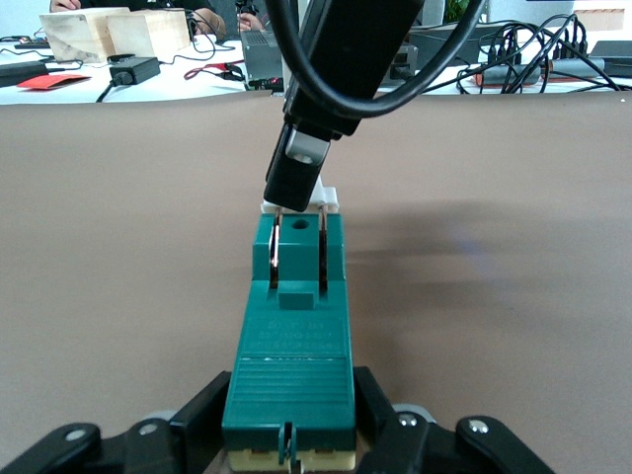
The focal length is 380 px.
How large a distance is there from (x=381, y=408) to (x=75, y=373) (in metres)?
0.139

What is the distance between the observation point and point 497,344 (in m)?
0.178

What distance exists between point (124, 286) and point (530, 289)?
0.749 ft

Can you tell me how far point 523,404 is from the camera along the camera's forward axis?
153 millimetres

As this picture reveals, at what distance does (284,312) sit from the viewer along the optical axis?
0.155 metres

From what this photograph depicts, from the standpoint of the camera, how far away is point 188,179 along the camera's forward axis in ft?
1.102

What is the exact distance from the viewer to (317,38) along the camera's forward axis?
13.7 cm

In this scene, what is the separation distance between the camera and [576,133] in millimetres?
404

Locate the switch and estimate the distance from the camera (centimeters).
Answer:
(291, 337), 14.5 centimeters

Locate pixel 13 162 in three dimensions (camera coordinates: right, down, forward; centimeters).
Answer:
(-30.6, -7.9, 38.0)

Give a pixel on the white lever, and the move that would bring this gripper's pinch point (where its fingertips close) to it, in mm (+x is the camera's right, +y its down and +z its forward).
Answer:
[331, 200], offset (17, -83, 33)

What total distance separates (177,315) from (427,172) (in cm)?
23.8

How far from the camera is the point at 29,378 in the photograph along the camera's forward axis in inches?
6.68

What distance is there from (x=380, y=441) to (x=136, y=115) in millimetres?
524

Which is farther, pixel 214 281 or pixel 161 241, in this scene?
pixel 161 241

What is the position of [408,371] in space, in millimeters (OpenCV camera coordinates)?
(39, 57, 168)

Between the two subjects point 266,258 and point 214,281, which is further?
point 214,281

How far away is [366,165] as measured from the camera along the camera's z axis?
1.148 feet
